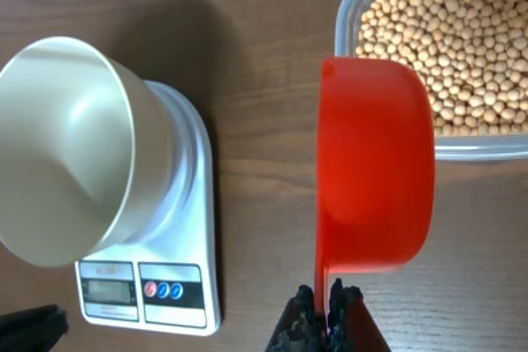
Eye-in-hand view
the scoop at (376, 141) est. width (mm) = 27
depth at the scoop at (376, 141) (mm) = 99
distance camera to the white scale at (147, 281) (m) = 0.380
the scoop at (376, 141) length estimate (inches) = 2.1
